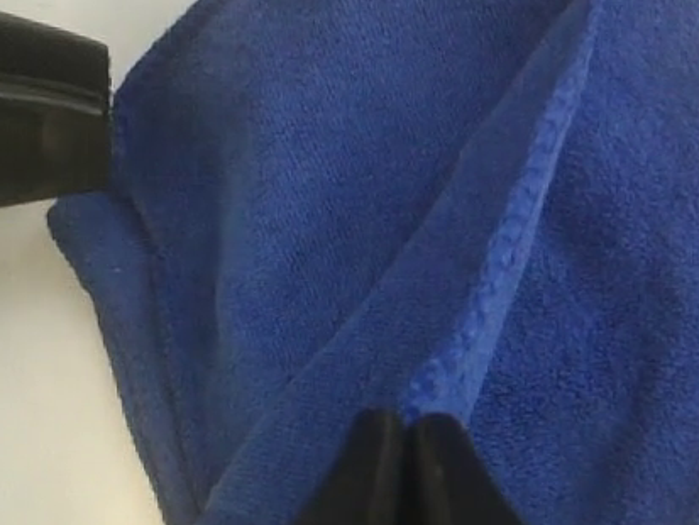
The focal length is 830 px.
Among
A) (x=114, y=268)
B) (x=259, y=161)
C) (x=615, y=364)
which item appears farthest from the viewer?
(x=114, y=268)

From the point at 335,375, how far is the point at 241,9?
0.294ft

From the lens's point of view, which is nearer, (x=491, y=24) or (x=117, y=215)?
(x=491, y=24)

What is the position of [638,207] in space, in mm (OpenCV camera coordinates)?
(60, -11, 169)

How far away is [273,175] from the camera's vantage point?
0.628 feet

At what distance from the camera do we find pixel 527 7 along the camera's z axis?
0.577 ft

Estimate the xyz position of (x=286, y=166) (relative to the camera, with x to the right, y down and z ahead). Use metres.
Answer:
(-0.014, -0.022, 0.190)

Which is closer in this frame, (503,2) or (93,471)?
(503,2)

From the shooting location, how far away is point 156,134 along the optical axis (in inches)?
8.50

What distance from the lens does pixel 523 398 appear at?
0.562 feet

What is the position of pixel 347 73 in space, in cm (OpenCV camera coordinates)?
(0.0, -4.2, 18.4)

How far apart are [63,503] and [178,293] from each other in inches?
2.72

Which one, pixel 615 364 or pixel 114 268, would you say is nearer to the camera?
pixel 615 364

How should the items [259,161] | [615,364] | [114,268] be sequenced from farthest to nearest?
[114,268]
[259,161]
[615,364]

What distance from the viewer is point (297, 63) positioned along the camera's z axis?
0.613 feet

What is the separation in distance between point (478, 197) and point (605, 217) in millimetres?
28

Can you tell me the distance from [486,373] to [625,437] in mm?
30

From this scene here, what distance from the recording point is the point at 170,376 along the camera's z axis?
214 mm

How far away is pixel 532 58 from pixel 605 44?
1.5 cm

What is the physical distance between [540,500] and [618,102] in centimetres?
8.4

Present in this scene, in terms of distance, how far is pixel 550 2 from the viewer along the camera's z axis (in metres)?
0.175

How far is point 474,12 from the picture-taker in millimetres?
177

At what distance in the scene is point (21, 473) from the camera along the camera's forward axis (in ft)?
0.785
